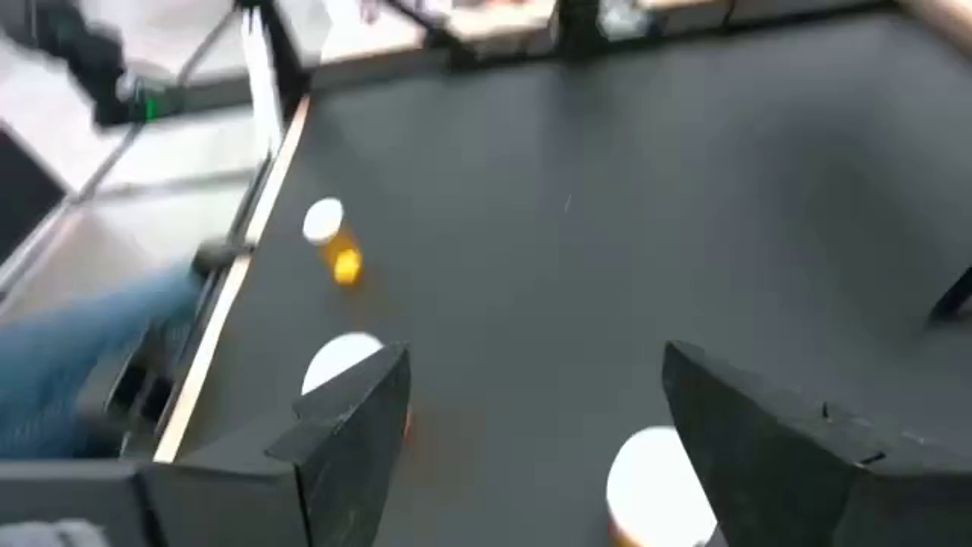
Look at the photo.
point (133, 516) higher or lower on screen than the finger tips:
lower
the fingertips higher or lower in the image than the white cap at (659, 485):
higher
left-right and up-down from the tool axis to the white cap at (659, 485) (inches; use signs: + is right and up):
2.5, -4.1
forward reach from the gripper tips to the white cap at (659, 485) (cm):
7.0
